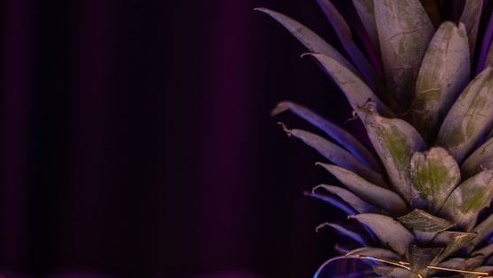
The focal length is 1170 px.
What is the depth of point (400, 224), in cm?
58.2
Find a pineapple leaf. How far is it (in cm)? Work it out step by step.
Position in the image: (440, 77)
Endpoints: (424, 138), (457, 25)
Span in the image = sqrt((457 - 424)**2 + (138 - 25)**2) = 118 px
Actual span ~ 5.8 cm
Depth = focal length * actual span / span in the image = 1170 * 5.8 / 118 = 57.5 cm
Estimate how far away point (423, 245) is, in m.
0.590
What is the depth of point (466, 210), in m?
0.579
